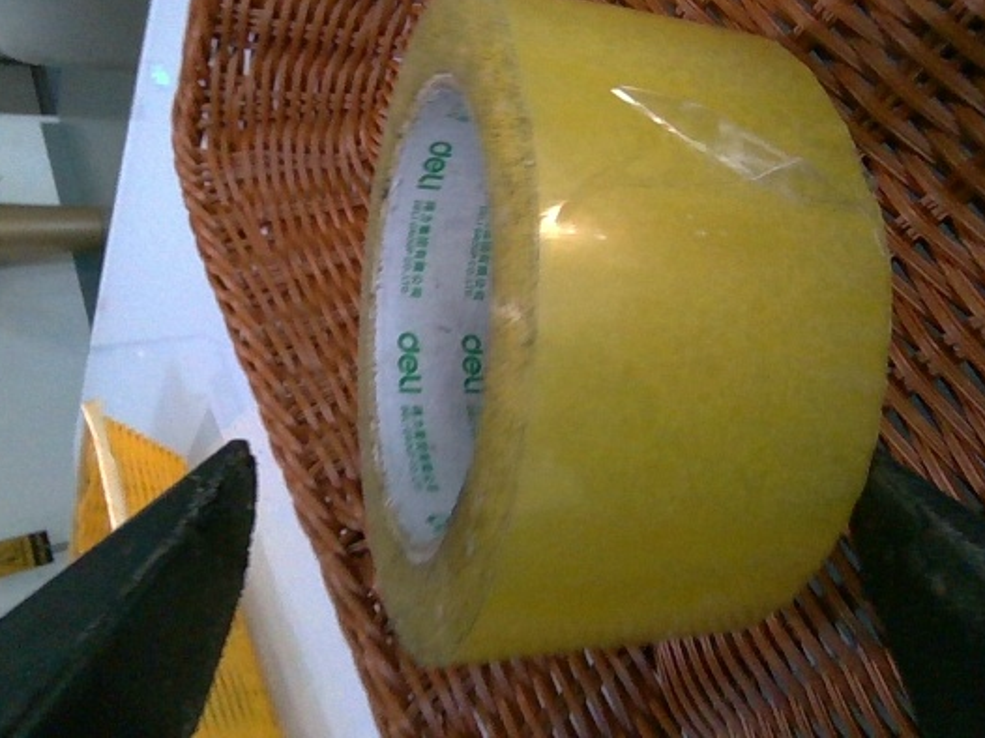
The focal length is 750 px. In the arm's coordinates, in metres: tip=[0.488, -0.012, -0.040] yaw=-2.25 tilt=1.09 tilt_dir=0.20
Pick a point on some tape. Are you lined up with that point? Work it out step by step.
Tape: pixel (639, 347)
Spot straight below the gripper: (547, 464)
Gap right in the picture ≈ 0.021 m
Gap up in the picture ≈ 0.016 m
Picture right, in the arm's axes = (cos(yaw), sin(yaw)) = (cos(-2.25), sin(-2.25)) = (-0.628, -0.778)
Picture up, in the arm's axes = (-sin(yaw), cos(yaw)) = (0.778, -0.628)
Move = gap right × picture right + gap up × picture up = 0.021 × (-0.628, -0.778) + 0.016 × (0.778, -0.628) = (-0.001, -0.026) m
Target = tip + move = (0.488, -0.012) + (-0.001, -0.026) = (0.487, -0.038) m
Distance to move = √((-0.001)² + (-0.026)²) = 0.026 m
Lined up (within 0.02 m)? 0.026 ≥ 0.02, so no
